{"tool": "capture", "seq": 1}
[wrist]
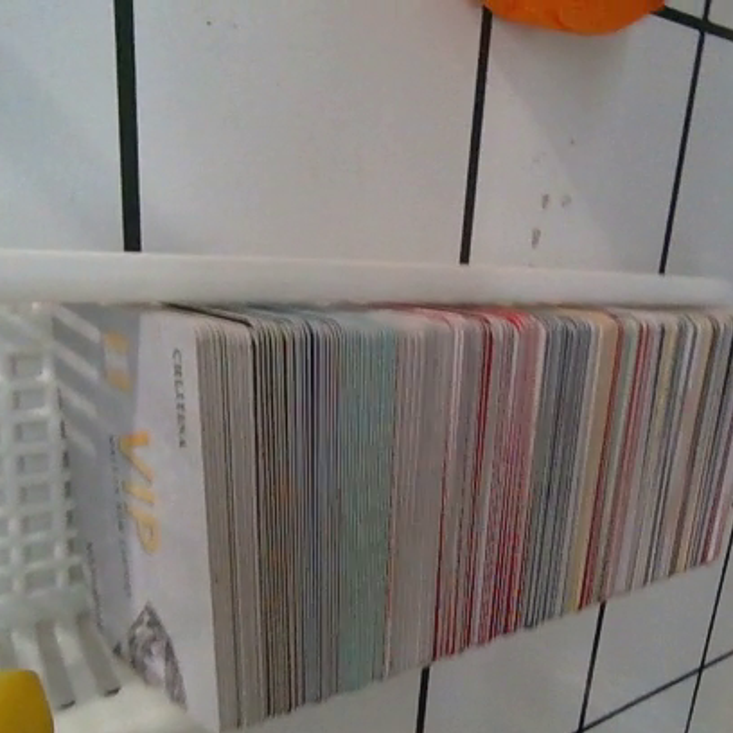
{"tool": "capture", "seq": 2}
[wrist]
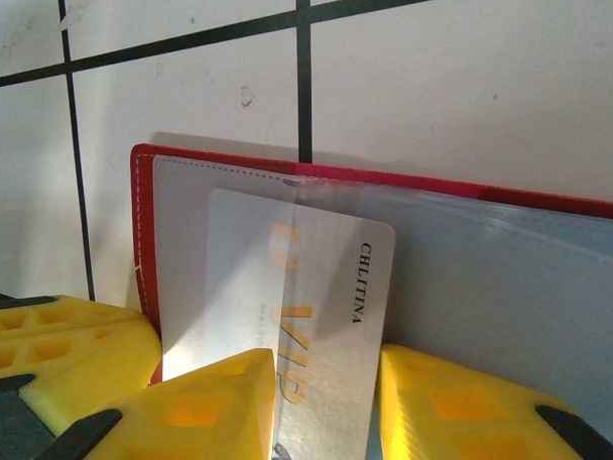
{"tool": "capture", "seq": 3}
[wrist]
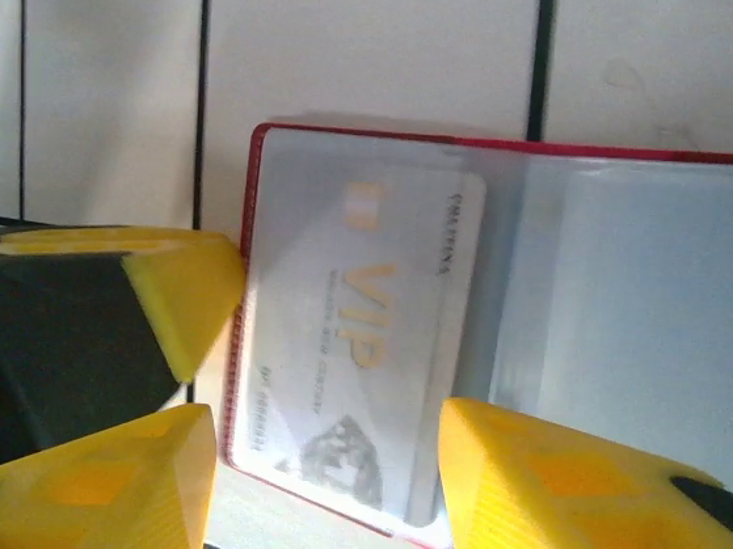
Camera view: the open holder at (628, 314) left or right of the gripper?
right
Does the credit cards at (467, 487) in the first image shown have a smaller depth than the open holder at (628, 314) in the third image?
Nope.
